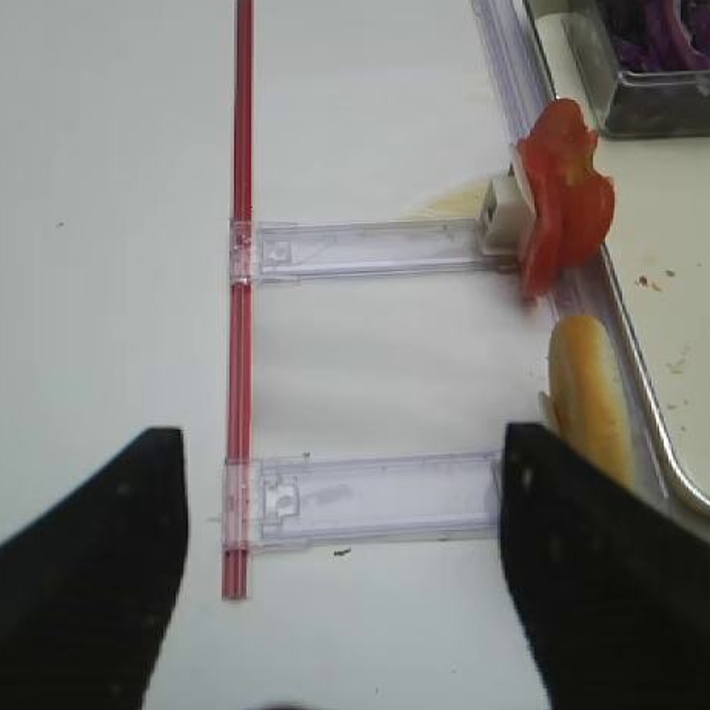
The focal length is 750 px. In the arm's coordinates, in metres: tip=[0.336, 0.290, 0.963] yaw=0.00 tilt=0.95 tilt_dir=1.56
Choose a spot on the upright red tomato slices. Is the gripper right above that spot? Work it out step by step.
Upright red tomato slices: at (564, 200)
Going straight down, the gripper lands at: (331, 670)
Offset right in the picture ≈ 0.114 m
Offset up in the picture ≈ 0.200 m
Picture right, in the arm's axes = (cos(yaw), sin(yaw)) = (cos(0.00), sin(0.00)) = (1.000, 0.000)
Picture up, in the arm's axes = (-sin(yaw), cos(yaw)) = (0.000, 1.000)
Move = offset right * picture right + offset up * picture up = 0.114 * (1.000, 0.000) + 0.200 * (0.000, 1.000) = (0.114, 0.200) m
Goal = tip + move = (0.336, 0.290) + (0.114, 0.200) = (0.450, 0.490) m
Distance to move = sqrt(0.114^2 + 0.200^2) = 0.230 m
Lined up (within 0.02 m)? 0.230 >= 0.02, so no
